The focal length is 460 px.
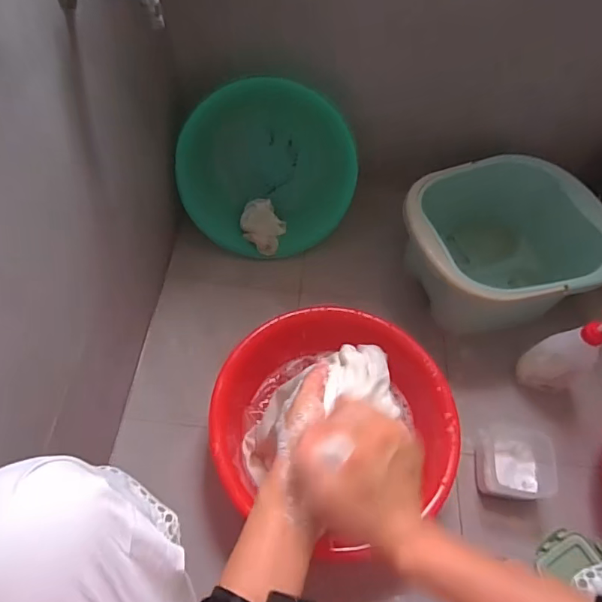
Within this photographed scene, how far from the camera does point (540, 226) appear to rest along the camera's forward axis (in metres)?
0.941

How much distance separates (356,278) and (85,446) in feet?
1.968

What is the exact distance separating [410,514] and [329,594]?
44.2cm

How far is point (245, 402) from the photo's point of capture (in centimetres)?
79.1

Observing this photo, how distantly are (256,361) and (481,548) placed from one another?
0.468 metres

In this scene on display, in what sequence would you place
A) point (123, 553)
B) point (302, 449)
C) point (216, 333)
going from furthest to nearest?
point (216, 333), point (302, 449), point (123, 553)

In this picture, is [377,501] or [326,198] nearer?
[377,501]

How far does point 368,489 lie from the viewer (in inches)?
13.28

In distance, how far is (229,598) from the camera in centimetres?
32.0

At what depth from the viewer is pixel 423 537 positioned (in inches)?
13.15

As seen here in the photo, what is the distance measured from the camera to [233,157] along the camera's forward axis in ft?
3.166

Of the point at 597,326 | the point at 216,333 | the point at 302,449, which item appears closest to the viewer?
the point at 302,449

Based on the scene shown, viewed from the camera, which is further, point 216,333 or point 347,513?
point 216,333

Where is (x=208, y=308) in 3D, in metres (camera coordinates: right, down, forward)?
(-0.193, 0.014, 0.951)

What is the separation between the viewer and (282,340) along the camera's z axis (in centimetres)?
79.8

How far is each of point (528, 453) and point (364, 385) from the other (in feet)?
1.727

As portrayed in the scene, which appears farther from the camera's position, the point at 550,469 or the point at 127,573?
the point at 550,469

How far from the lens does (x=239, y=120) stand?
0.936 metres

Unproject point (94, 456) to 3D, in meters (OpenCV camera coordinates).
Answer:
(-0.322, 0.242, 0.721)

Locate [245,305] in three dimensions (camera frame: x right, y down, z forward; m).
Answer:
(-0.116, 0.008, 0.963)

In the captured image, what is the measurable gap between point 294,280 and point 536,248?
511 millimetres

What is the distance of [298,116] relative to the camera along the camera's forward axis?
94.8cm
